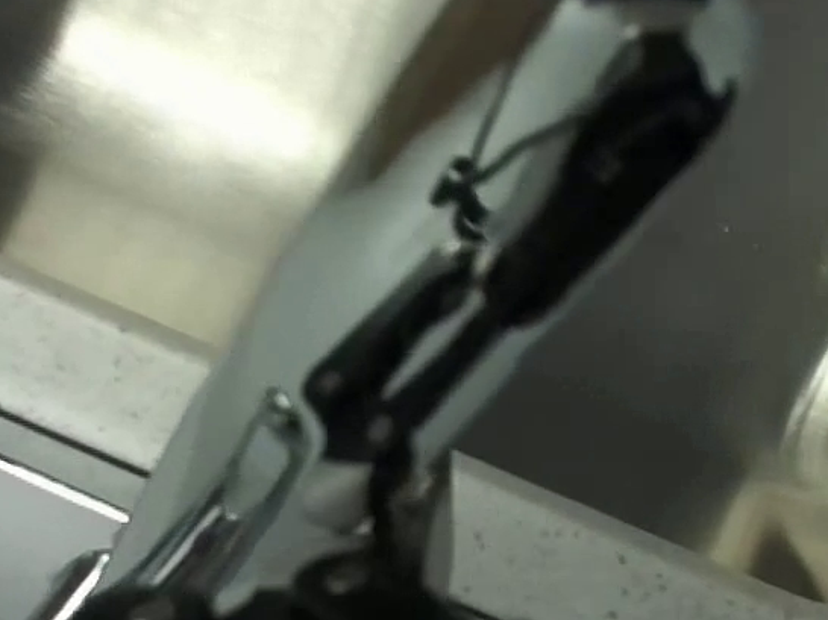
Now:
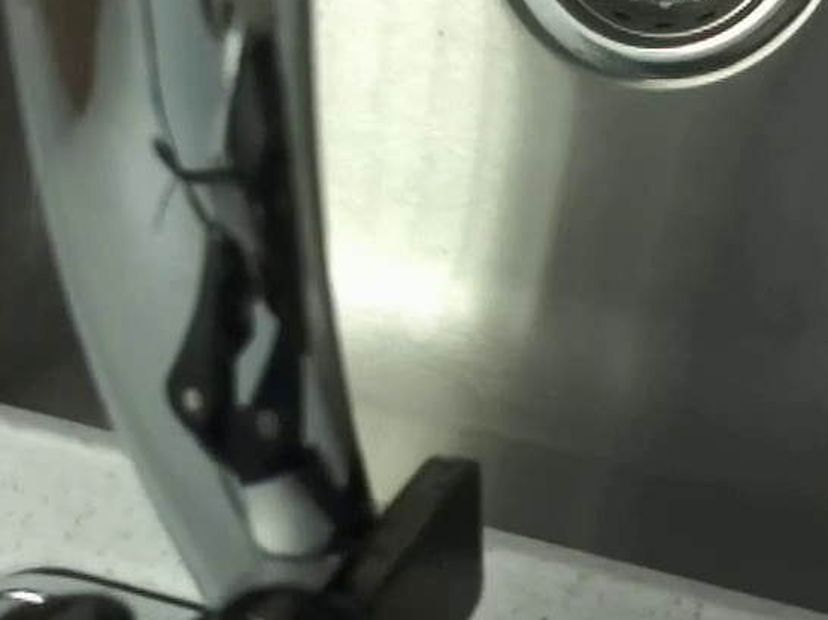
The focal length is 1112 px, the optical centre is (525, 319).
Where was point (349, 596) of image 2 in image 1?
on the gripper
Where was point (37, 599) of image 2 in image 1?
out of view
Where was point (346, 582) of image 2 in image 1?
on the gripper
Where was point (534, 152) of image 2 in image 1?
out of view
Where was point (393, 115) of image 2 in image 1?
out of view
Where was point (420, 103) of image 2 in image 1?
out of view
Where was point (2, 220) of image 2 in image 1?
out of view
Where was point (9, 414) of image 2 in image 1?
out of view
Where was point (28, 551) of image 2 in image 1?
out of view
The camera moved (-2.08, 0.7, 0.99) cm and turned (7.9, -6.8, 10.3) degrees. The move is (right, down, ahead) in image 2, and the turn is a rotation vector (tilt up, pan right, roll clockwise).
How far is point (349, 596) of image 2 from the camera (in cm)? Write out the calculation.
Same point in image 1: it moves with the camera, so can't triangulate
Estimated depth ≈ 11.4 cm
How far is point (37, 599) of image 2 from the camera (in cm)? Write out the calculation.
Same point in image 1: out of view, so can't triangulate
Estimated depth ≈ 27.2 cm
